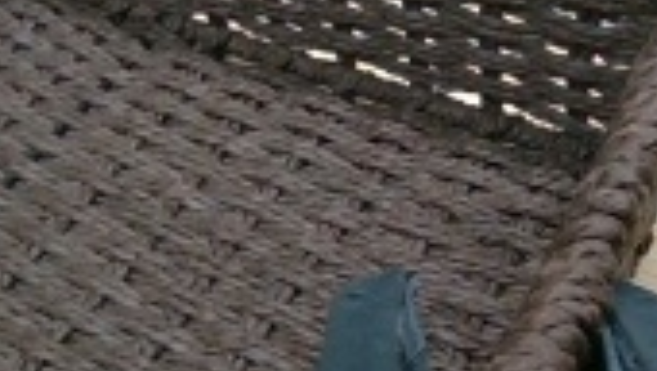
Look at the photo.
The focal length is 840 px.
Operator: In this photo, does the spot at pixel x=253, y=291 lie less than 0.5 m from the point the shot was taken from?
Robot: yes
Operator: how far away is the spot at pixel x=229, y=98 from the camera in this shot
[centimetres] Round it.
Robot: 28 cm
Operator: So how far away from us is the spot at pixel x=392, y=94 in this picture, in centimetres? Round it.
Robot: 27 cm
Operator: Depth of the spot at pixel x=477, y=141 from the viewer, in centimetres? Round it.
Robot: 26 cm
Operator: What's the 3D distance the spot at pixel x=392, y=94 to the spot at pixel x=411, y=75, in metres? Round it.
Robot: 0.01 m
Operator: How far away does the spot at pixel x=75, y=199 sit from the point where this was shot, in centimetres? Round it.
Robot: 26 cm
